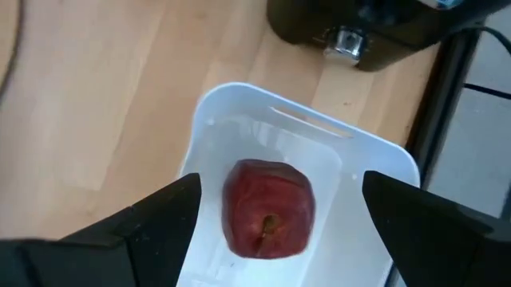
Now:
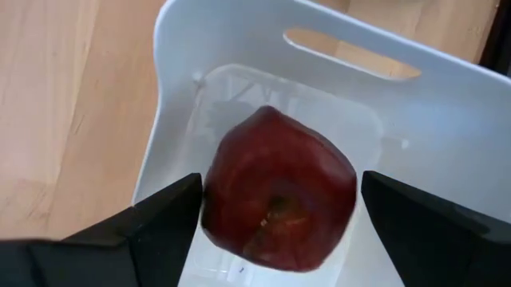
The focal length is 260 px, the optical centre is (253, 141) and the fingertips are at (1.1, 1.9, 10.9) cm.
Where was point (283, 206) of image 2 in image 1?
[272, 220]
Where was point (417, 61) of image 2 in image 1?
[350, 133]
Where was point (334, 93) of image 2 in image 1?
[308, 137]
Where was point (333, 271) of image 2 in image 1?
[306, 256]
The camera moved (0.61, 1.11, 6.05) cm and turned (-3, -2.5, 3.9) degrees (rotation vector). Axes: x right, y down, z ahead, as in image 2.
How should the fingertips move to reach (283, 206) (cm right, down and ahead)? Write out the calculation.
In image 1: (272, 220)
Lens distortion: small
Without the rotation = (272, 220) rotated by (3, 2.5, -3.9) degrees = (288, 204)
Disparity in x = 288 - 283 = 5 px, too small to triangulate
Depth ≈ 9.0 cm
Right of the camera = (x - centre x) · depth / focal length = (283 - 253) · 9.0 / 260 = 1.0 cm
Down from the camera = (y - centre y) · depth / focal length = (206 - 141) · 9.0 / 260 = 2.2 cm
From the fingertips = (right, down, depth) - fingertips = (1.0, 2.2, 9.0) - (1.1, 1.9, 10.9) = (-0.1, 0.3, -1.9) cm
Would closing now pinch that exact spot? yes
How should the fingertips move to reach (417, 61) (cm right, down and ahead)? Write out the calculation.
In image 1: (350, 133)
Lens distortion: small
Without the rotation = (350, 133) rotated by (3, 2.5, -3.9) degrees = (362, 112)
Disparity in x = 362 - 417 = -55 px
Pixels from centre = 362 - 253 = 109 px
Depth = (focal length · move right - pixels from centre · move ahead) / disparity = (260 · 0.61 - 109 · 6.05) / (-55) = (158.6 - 659.45) / (-55) = -500.85 / (-55) = 9.1 cm
Right of the camera = (x - centre x) · depth / focal length = (417 - 253) · 9.1 / 260 = 5.7 cm
Down from the camera = (y - centre y) · depth / focal length = (61 - 141) · 9.1 / 260 = -2.8 cm
From the fingertips = (right, down, depth) - fingertips = (5.7, -2.8, 9.1) - (1.1, 1.9, 10.9) = (4.6, -4.7, -1.8) cm
Would closing now pinch that exact spot? no
